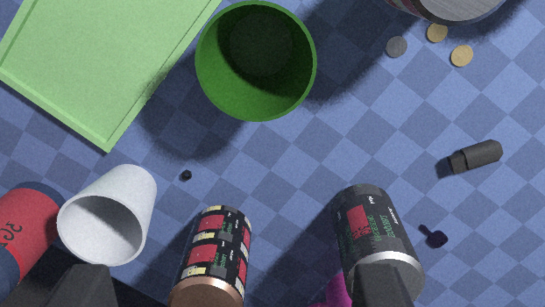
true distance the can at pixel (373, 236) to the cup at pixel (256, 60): 7.5 inches
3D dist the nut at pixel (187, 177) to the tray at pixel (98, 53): 5.8 inches
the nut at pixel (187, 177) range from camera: 17.4 inches
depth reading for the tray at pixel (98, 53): 15.3 inches
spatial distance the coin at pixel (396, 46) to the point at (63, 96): 12.7 inches
